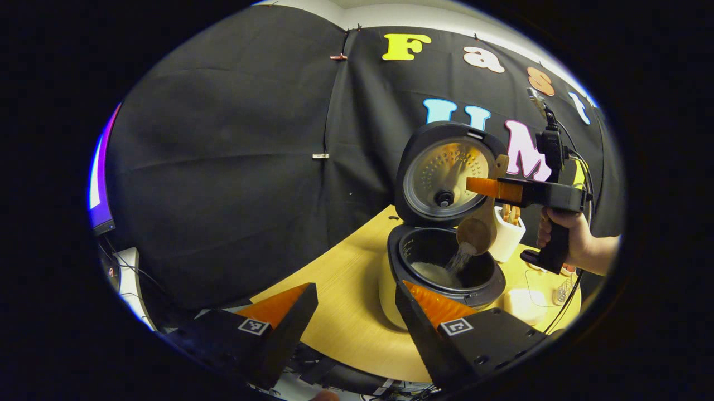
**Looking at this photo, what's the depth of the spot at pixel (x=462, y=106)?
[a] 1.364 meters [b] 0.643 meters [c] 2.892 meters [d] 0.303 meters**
[b]

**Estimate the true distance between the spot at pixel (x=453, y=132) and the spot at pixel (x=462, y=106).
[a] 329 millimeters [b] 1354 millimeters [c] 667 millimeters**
[c]

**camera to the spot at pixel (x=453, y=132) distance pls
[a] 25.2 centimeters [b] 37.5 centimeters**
[a]

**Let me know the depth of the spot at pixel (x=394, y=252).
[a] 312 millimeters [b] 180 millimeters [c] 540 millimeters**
[a]

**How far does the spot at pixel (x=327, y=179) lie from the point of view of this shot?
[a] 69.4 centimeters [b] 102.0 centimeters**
[b]

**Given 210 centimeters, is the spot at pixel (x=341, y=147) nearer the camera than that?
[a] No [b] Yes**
[b]

